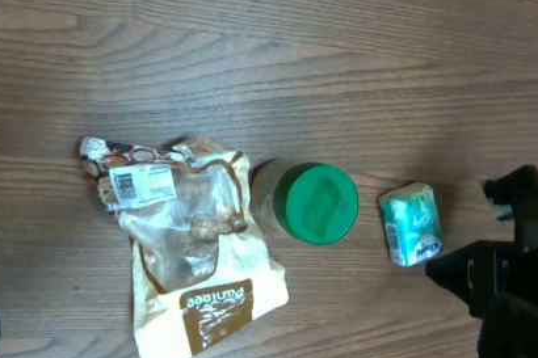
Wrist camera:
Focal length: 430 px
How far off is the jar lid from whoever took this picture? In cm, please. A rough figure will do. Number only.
34
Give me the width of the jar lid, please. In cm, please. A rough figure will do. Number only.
7
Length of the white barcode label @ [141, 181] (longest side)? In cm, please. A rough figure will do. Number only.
5
